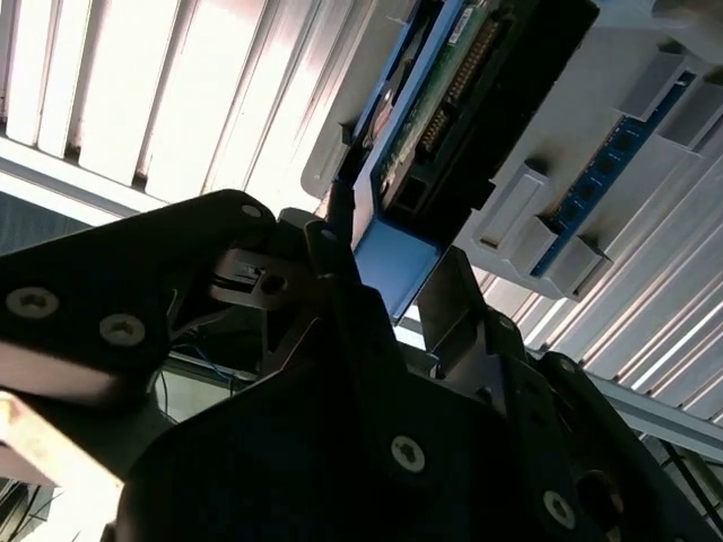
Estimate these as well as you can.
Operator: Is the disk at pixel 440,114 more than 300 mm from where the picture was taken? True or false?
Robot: false
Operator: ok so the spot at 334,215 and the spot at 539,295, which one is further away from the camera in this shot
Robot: spot at 539,295
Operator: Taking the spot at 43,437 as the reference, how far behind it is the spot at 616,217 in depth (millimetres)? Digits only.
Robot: 228
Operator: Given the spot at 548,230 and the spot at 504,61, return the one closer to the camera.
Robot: spot at 504,61
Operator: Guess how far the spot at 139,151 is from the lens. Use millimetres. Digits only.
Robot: 261
